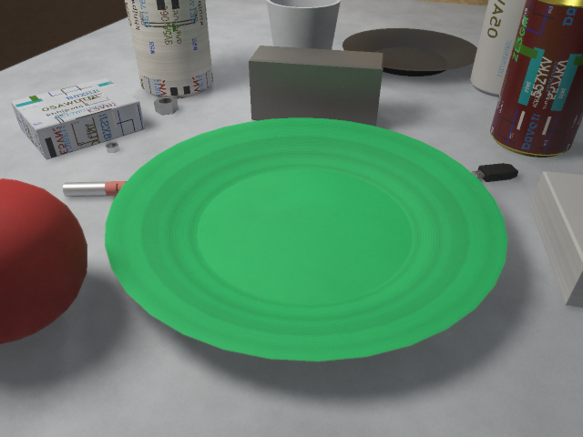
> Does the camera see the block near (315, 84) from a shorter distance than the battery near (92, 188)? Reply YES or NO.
NO
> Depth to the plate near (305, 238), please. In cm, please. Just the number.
30.5
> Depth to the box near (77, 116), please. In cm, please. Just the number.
39.2
